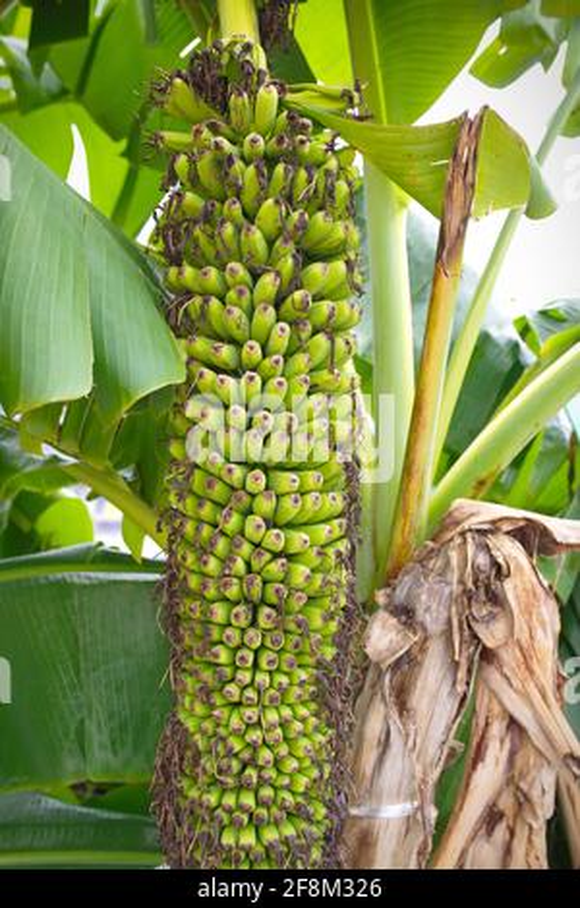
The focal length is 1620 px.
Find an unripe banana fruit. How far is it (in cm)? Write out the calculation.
Position in the image: (258, 472)
Edges: (246, 43), (263, 866)
Size in pixels = √((263 − 246)² + (866 − 43)²) = 823 px
True size ≈ 112.1 cm
Depth = focal length × true size ÷ size in pixels = 1620 × 112.1 ÷ 823 = 220.7 cm
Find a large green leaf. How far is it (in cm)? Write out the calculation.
Position in the image: (434, 157)
Edges: (292, 103), (530, 180)
Size in pixels = √((530 − 292)² + (180 − 103)²) = 250 px
True size ≈ 34.9 cm
Depth = focal length × true size ÷ size in pixels = 1620 × 34.9 ÷ 250 = 226.2 cm
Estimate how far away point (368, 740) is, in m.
2.438
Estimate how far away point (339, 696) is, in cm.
223.9
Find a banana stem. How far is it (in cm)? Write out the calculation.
Position in the image: (434, 350)
Edges: (387, 578), (480, 114)
Size in pixels = √((480 − 387)² + (578 − 114)²) = 473 px
True size ≈ 71.9 cm
Depth = focal length × true size ÷ size in pixels = 1620 × 71.9 ÷ 473 = 246.3 cm
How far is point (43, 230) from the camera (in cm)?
220.1
